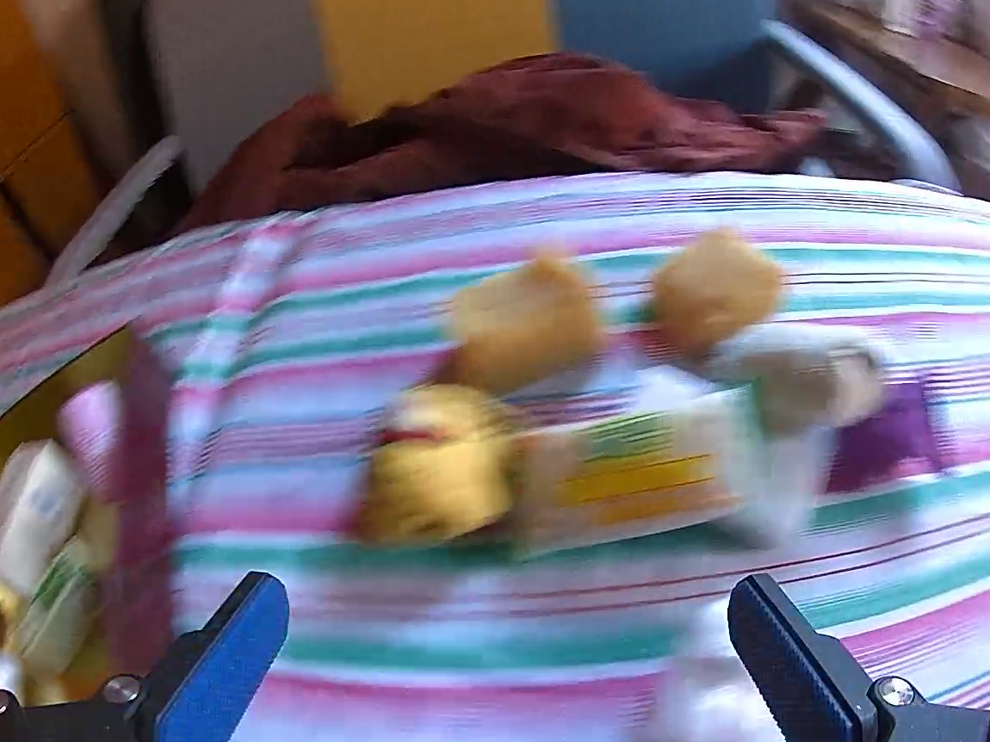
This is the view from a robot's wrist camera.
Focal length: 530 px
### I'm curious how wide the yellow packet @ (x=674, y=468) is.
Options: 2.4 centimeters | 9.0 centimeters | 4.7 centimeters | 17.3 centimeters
4.7 centimeters

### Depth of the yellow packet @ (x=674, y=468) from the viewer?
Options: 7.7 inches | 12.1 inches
7.7 inches

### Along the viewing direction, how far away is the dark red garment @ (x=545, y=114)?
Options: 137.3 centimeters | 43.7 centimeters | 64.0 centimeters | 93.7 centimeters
43.7 centimeters

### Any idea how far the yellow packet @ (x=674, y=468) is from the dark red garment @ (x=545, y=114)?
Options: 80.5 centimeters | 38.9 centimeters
38.9 centimeters

